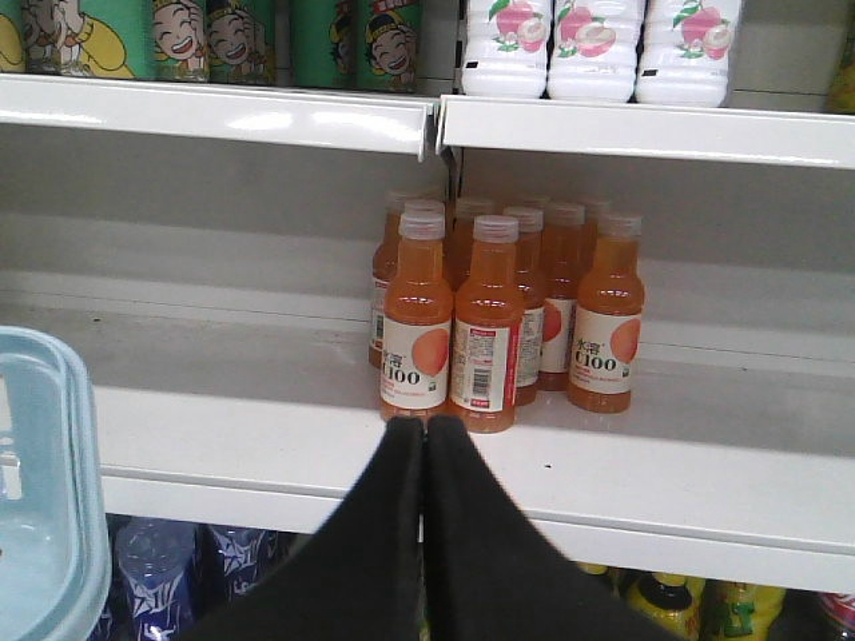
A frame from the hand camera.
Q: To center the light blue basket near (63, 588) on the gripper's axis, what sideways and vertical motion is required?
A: Left: 15.0 centimeters, then down: 14.2 centimeters.
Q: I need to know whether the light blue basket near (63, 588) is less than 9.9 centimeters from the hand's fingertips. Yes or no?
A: No.
